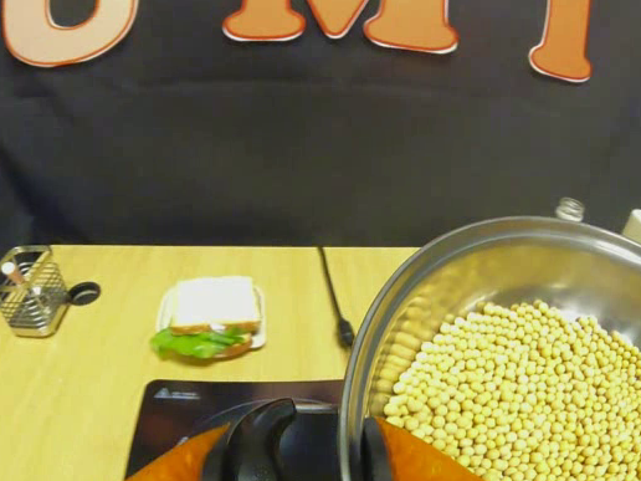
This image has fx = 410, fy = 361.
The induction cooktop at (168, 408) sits 12.9 inches from the camera.
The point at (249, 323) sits 18.3 inches from the camera.
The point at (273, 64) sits 21.2 inches from the camera.
